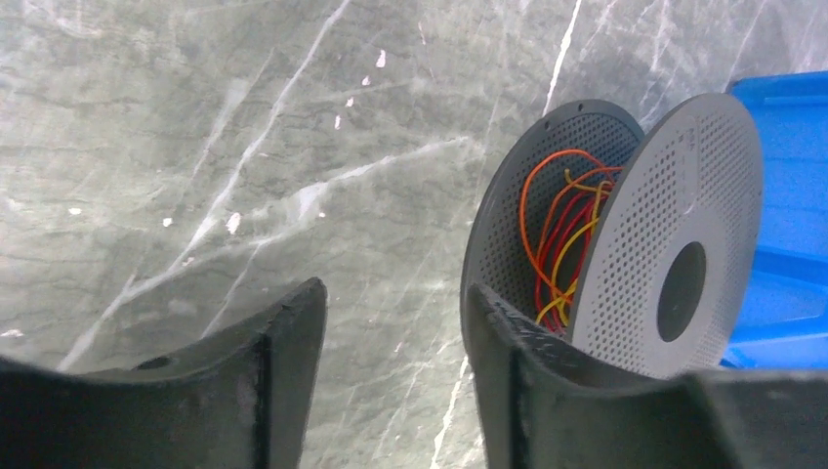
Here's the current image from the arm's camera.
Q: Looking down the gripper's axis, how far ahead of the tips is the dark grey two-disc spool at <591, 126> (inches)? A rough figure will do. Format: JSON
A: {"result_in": 5}
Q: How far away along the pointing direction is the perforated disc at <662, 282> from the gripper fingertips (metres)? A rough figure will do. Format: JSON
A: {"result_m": 0.03}
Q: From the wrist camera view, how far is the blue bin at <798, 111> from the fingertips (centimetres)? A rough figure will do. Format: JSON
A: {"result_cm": 35}
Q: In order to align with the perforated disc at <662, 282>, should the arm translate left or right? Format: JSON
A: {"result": "right"}
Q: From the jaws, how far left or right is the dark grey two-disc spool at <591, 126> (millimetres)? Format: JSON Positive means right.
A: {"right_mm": 110}
